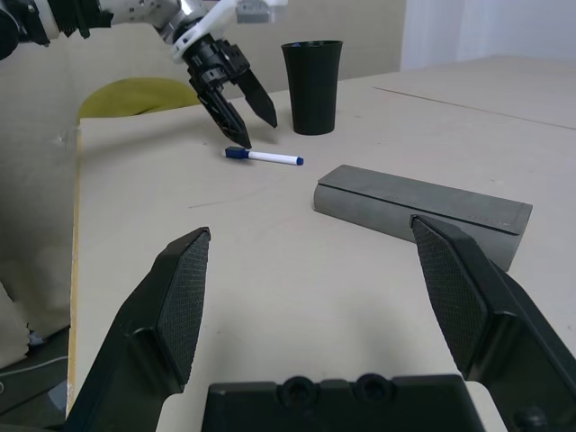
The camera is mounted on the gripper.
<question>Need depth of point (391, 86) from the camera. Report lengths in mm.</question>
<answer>704 mm</answer>
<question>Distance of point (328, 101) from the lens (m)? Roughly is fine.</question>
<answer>0.46 m</answer>
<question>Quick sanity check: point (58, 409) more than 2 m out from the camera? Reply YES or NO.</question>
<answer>NO</answer>
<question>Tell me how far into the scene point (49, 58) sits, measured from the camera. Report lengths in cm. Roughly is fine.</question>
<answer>82 cm</answer>
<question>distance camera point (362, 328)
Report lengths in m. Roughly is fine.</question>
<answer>0.20 m</answer>
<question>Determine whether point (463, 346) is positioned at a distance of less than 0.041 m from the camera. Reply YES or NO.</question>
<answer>NO</answer>
